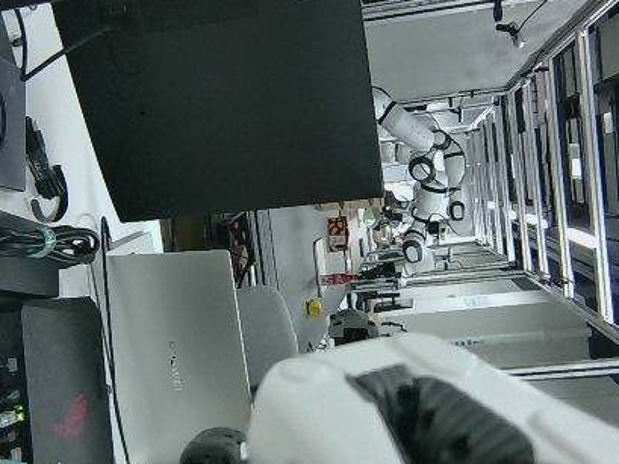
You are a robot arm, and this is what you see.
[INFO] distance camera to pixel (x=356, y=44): 71.1 cm
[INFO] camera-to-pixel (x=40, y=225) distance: 75.1 cm
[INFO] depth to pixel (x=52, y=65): 90.3 cm
